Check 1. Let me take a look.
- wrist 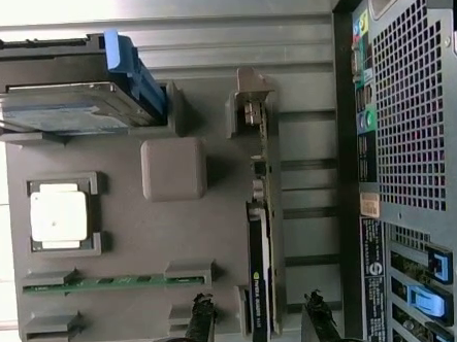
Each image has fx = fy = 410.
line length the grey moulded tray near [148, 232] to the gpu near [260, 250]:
11.2cm
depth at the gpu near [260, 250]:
25.2cm
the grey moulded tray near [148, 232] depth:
32.6cm
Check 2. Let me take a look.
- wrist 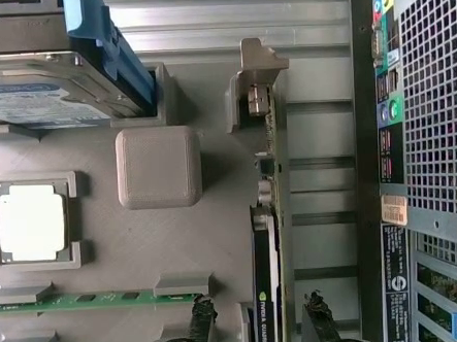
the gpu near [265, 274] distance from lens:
20.8cm
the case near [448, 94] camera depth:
18.6cm
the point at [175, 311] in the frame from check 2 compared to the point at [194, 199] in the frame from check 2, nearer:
The point at [194, 199] in the frame from check 2
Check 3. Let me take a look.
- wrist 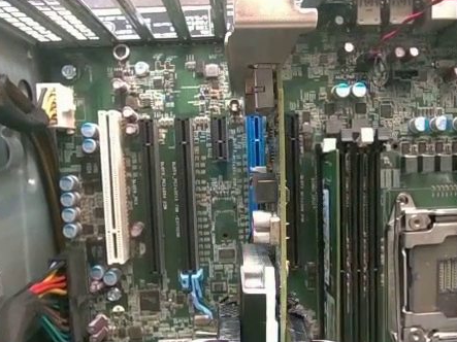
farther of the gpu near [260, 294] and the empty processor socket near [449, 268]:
The empty processor socket
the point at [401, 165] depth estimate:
23.6cm
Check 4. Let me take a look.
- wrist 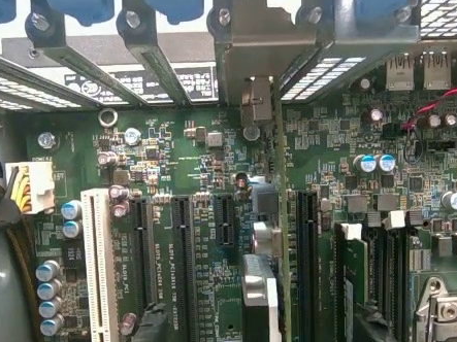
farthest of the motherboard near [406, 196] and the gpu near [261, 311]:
The motherboard
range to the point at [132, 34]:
9.3cm
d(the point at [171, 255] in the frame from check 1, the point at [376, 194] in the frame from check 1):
16.4cm
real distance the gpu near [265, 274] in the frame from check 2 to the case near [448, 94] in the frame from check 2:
12.4cm
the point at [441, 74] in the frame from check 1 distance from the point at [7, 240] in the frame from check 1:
33.1cm
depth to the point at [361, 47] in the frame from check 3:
23.4cm
